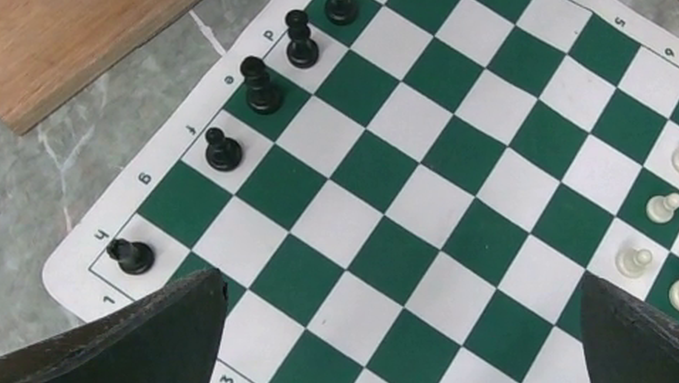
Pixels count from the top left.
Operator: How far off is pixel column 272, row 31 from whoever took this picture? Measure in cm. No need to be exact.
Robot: 38 centimetres.
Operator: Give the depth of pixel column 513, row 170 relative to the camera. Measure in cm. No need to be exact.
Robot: 34 centimetres.
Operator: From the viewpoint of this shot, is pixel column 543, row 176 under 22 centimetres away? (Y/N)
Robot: N.
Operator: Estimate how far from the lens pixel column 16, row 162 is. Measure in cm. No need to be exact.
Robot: 36 centimetres.
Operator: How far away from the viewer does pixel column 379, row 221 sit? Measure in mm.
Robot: 339 millimetres.
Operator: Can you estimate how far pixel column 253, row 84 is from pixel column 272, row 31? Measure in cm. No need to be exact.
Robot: 6 centimetres.
